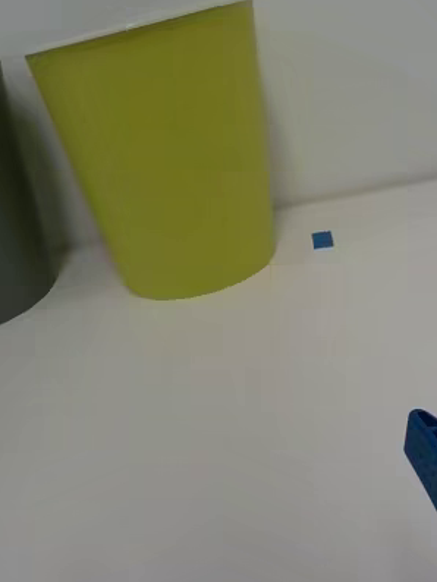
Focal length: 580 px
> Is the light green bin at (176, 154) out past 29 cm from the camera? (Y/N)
Y
